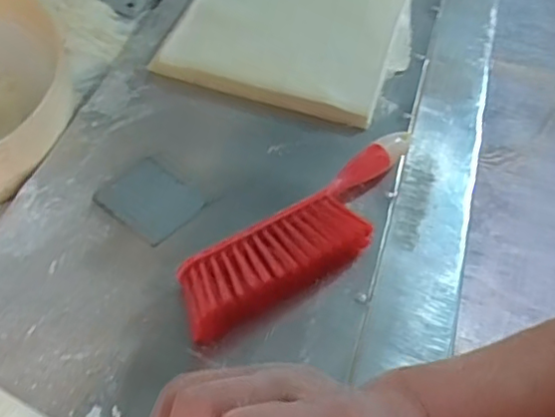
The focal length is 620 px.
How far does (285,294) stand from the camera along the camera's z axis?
52.7cm

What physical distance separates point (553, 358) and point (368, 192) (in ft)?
1.107

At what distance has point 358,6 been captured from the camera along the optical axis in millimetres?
828

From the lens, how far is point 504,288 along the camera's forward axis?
5.680 feet

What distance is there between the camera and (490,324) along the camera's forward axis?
5.436 ft

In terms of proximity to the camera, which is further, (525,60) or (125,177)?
(525,60)

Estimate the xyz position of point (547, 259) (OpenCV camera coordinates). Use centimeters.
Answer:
(77.1, 14.7, 179.2)

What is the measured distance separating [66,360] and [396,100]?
47.4 cm

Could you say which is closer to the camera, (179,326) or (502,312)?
(179,326)

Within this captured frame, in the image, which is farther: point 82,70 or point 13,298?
point 82,70

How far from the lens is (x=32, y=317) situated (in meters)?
0.511

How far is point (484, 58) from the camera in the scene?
0.893 meters

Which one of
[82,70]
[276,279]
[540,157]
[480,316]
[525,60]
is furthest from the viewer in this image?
[525,60]

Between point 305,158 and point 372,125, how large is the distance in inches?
4.01

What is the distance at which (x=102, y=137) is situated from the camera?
644 mm

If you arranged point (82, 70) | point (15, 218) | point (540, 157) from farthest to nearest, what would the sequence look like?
point (540, 157) > point (82, 70) > point (15, 218)

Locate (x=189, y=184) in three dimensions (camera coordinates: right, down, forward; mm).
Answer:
(-89, -25, 622)

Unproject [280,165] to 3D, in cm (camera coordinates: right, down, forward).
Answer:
(0.3, -4.6, 65.5)

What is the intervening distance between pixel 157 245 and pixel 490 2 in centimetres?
69.4

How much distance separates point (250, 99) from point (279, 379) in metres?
0.505

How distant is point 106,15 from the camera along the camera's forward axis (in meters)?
0.796

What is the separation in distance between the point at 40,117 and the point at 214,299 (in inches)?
11.35

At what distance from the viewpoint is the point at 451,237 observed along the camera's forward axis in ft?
2.164
